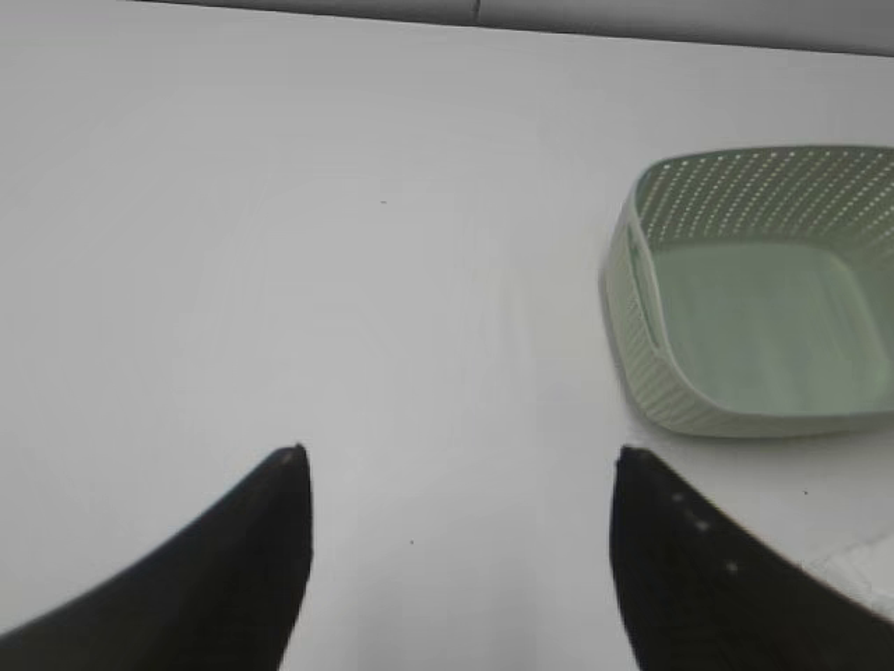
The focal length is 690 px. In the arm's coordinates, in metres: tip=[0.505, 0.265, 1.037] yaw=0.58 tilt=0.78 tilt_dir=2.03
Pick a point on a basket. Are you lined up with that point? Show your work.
Basket: pixel (749, 273)
Spot straight below the gripper: (392, 573)
Offset right in the picture ≈ 0.250 m
Offset up in the picture ≈ 0.206 m
Picture right, in the arm's axes = (cos(yaw), sin(yaw)) = (cos(0.58), sin(0.58)) = (0.836, 0.548)
Picture up, in the arm's axes = (-sin(yaw), cos(yaw)) = (-0.548, 0.836)
Move = offset right * picture right + offset up * picture up = 0.250 * (0.836, 0.548) + 0.206 * (-0.548, 0.836) = (0.096, 0.309) m
Goal = tip + move = (0.505, 0.265) + (0.096, 0.309) = (0.601, 0.574) m
Length of the move = sqrt(0.096^2 + 0.309^2) = 0.324 m
Lined up (within 0.02 m)? 0.324 >= 0.02, so no
